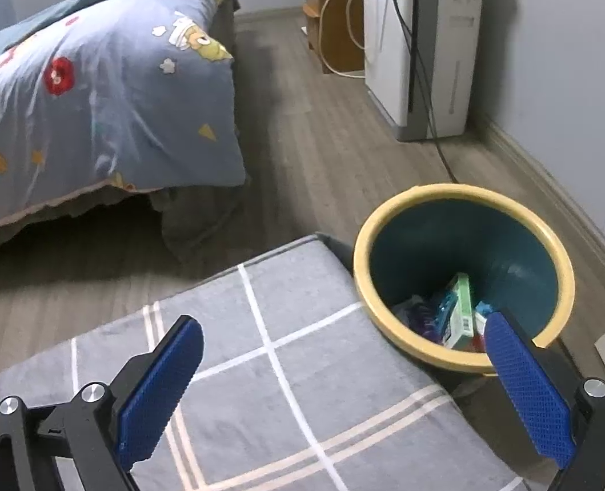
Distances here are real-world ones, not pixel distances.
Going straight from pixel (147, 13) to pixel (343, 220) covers 62 cm.
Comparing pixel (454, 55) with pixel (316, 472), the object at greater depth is pixel (454, 55).
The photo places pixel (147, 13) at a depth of 52 cm.
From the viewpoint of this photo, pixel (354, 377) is 32 cm away.
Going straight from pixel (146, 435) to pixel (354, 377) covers 28 cm.
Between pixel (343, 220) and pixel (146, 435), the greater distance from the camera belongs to pixel (343, 220).
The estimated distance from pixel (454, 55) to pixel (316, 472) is 99 cm.
